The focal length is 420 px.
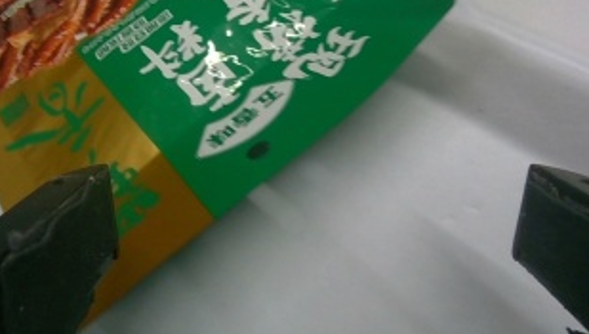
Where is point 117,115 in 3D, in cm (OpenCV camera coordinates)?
(-6.9, -2.0, 15.8)

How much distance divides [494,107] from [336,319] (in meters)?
0.09

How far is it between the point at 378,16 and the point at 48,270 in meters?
0.13

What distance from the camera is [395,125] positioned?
147mm

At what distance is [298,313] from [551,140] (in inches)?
3.80

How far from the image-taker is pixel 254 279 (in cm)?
13.0

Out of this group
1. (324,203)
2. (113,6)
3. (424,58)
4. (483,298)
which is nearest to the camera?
(483,298)

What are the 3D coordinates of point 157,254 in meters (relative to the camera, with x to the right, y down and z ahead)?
(-0.044, 0.028, 0.132)

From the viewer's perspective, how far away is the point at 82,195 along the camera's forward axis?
0.07 m

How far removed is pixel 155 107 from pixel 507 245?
0.13 m

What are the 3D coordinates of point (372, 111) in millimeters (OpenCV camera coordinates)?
(28, -20, 152)

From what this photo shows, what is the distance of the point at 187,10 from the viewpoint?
0.579 feet

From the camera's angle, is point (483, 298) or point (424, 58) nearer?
point (483, 298)

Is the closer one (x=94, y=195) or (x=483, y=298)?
(x=94, y=195)

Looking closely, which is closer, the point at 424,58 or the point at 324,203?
the point at 324,203

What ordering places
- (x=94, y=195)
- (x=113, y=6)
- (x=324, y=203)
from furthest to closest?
(x=113, y=6), (x=324, y=203), (x=94, y=195)

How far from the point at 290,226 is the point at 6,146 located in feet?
0.41

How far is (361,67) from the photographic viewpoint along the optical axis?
13.5cm

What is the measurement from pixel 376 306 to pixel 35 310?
0.288 ft

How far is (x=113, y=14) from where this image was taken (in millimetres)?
188

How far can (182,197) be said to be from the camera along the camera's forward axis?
0.14 metres

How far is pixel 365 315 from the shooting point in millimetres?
120

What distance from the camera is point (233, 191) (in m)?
0.13
